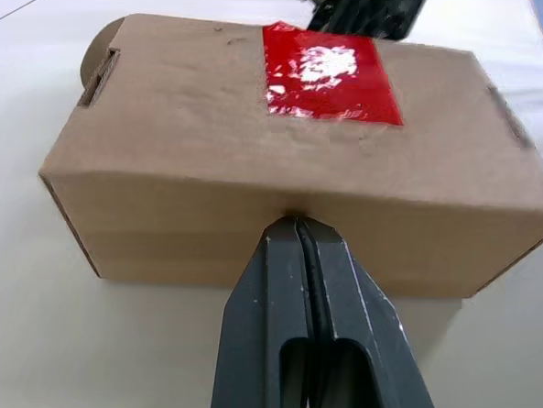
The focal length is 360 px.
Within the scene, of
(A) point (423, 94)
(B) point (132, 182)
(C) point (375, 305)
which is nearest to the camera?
(C) point (375, 305)

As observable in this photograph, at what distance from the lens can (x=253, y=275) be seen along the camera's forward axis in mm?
68

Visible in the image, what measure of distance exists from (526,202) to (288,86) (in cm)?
7.7

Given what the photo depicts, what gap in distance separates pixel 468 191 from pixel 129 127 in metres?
0.09

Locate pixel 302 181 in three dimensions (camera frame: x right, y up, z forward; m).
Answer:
(0.008, 0.005, 0.090)

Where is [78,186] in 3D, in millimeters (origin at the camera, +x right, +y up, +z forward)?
(-49, 4, 90)

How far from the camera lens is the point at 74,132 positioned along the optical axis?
9.4 cm

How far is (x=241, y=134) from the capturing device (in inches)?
3.93

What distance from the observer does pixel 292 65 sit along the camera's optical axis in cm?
12.5

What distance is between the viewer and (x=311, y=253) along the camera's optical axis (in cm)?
7.1

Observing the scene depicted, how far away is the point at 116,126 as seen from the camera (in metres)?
0.10

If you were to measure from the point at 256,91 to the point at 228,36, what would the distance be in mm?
35

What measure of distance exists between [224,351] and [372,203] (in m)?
0.05

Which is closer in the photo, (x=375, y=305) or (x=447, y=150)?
(x=375, y=305)

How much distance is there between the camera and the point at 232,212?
0.321ft

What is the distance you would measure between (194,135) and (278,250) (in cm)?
4.5

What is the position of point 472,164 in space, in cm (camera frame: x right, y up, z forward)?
(5.8, 1.1, 10.4)

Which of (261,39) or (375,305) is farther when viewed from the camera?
(261,39)

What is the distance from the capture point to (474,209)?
9.5 centimetres

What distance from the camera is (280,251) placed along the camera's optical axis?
7.0 centimetres

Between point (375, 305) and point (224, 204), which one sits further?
point (224, 204)

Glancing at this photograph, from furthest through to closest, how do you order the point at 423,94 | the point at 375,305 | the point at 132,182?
1. the point at 423,94
2. the point at 132,182
3. the point at 375,305
